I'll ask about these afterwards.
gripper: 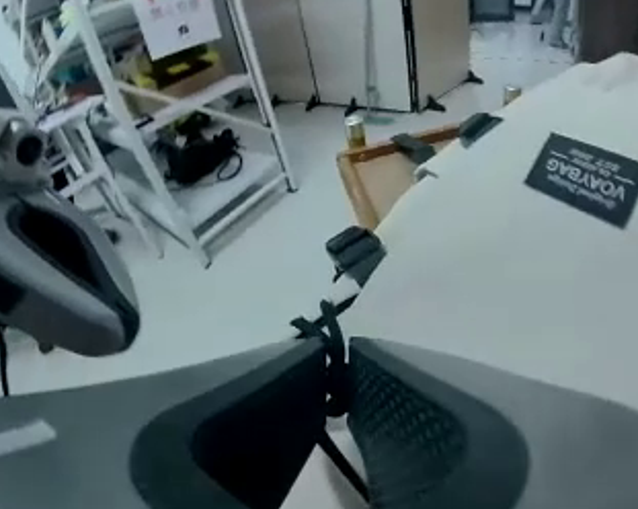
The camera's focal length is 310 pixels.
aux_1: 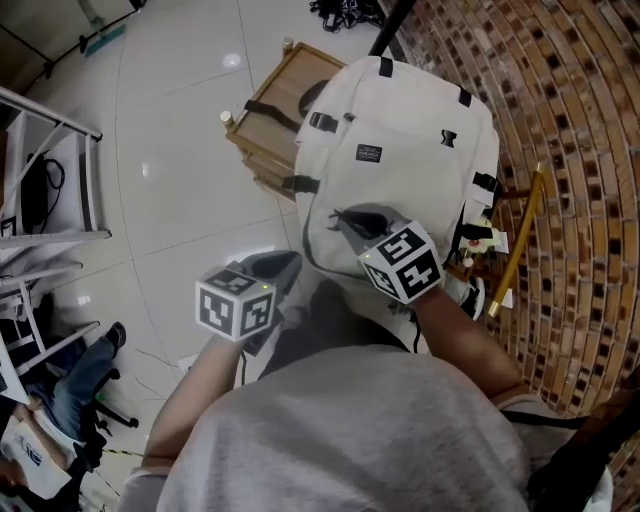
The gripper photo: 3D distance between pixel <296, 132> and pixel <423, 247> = 2.2 meters
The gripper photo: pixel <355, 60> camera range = 1.9 meters
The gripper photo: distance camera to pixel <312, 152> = 1.8 meters
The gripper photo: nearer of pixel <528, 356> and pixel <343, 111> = pixel <528, 356>
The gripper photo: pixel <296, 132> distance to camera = 2.1 meters
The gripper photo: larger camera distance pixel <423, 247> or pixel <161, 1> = pixel <161, 1>
